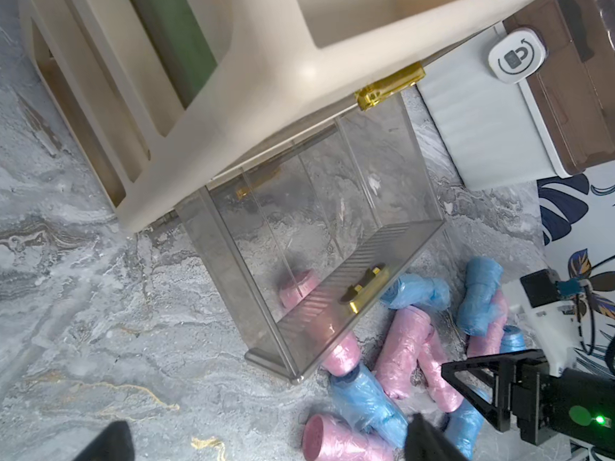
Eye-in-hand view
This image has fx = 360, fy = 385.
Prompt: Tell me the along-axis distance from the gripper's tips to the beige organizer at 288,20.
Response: 1.4in

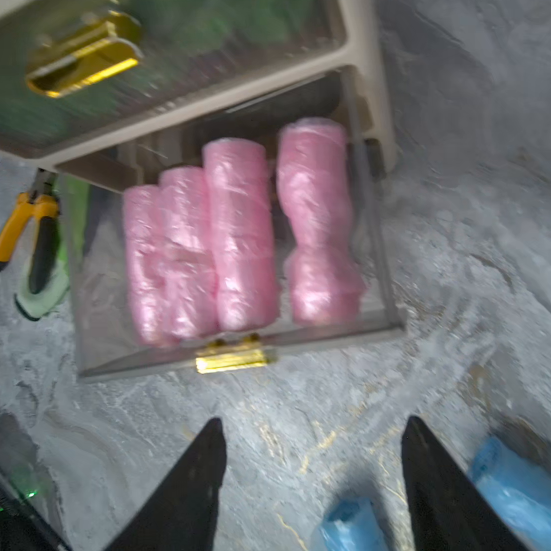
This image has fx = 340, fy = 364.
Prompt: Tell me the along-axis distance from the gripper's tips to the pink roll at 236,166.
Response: 5.1in

